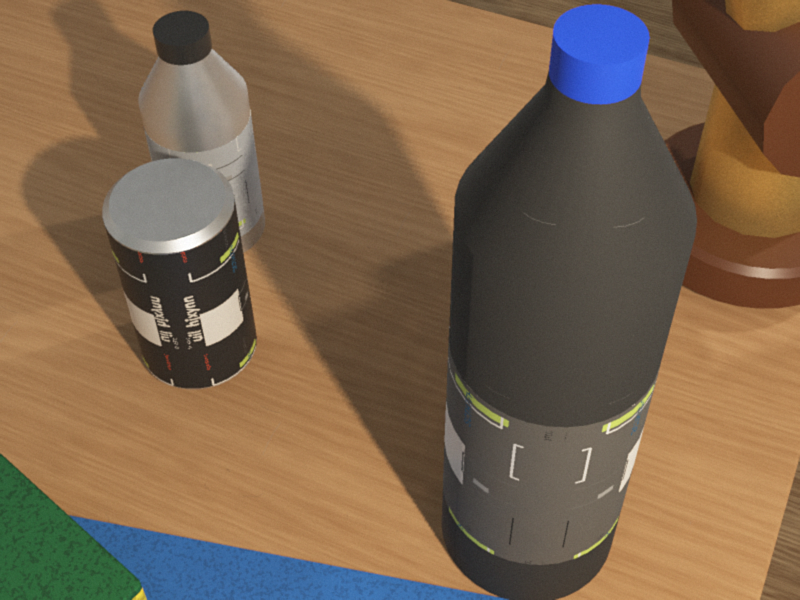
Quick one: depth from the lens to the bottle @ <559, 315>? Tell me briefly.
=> The depth is 16.3 inches.
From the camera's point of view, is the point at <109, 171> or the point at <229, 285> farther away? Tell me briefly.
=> The point at <109, 171> is further away.
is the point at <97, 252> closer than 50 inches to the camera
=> yes
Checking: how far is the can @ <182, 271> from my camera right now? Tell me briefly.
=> Around 23.3 inches.
